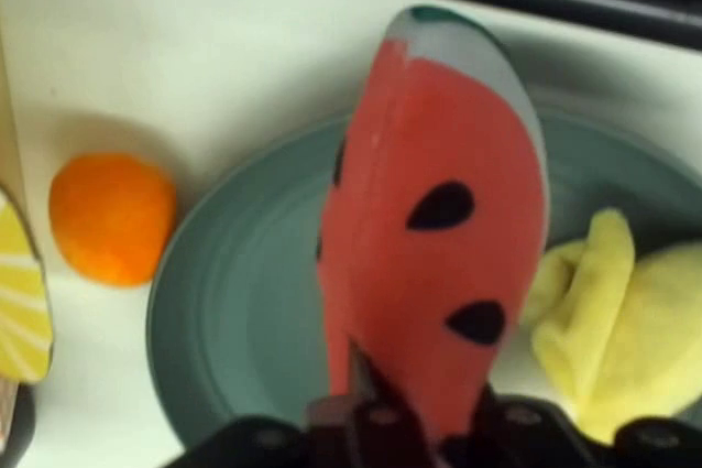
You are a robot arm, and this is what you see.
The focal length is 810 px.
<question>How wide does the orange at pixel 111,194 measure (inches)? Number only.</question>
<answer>1.9</answer>
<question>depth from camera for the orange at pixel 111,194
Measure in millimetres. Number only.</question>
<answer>308</answer>
